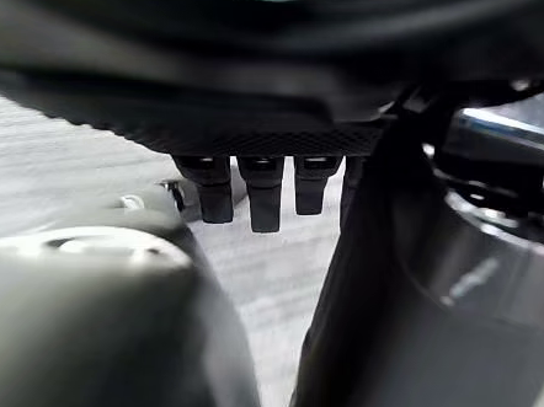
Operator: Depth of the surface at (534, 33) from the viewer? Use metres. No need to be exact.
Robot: Approximately 0.05 metres.
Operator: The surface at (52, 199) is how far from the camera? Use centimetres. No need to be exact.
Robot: The camera is 55 centimetres from the surface at (52, 199).
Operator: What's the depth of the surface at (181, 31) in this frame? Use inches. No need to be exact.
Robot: Its depth is about 2 inches.
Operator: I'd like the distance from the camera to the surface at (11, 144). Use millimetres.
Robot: 555 millimetres from the camera.
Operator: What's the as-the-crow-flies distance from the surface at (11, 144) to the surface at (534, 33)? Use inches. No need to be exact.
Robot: It's about 25 inches.
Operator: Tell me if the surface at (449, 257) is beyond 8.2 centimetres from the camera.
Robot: no
